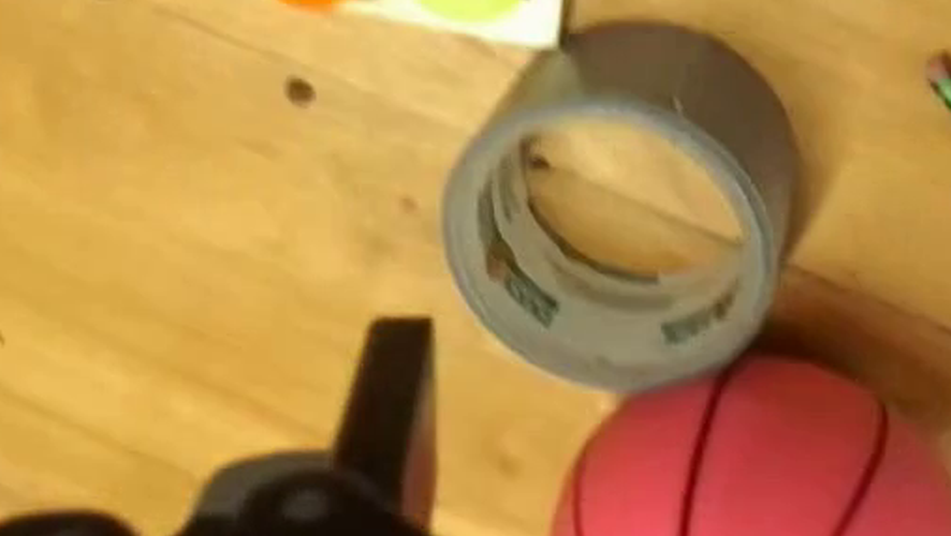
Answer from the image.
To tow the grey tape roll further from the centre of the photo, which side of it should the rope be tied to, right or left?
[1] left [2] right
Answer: 2
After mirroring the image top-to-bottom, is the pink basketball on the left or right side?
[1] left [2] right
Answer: 2
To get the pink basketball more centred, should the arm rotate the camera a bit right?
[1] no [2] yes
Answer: 2
